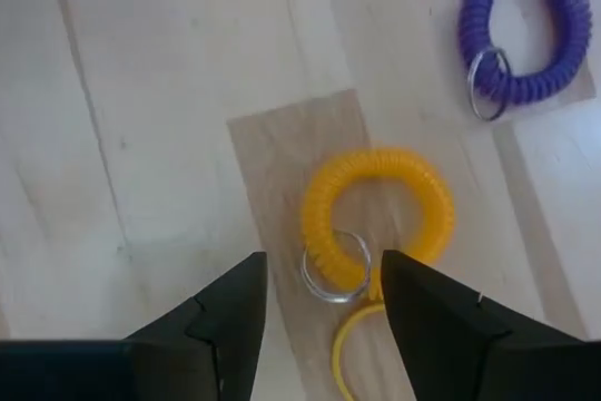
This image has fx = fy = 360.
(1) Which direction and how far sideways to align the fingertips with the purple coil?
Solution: 0.072 meters right
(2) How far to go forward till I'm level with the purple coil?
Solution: ~0.033 meters
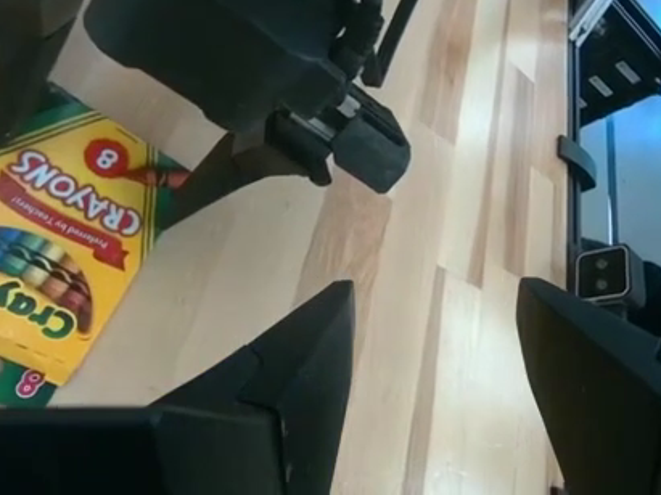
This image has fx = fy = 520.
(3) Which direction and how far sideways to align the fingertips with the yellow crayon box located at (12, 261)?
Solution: 0.147 meters left
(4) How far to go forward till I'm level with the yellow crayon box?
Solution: ~0.069 meters
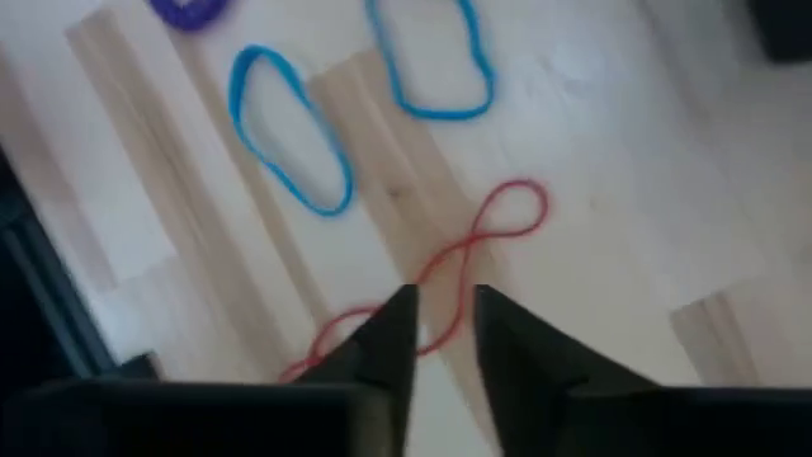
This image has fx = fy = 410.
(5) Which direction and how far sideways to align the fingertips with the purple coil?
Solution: 0.105 meters left
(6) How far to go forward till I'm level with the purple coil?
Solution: ~0.095 meters
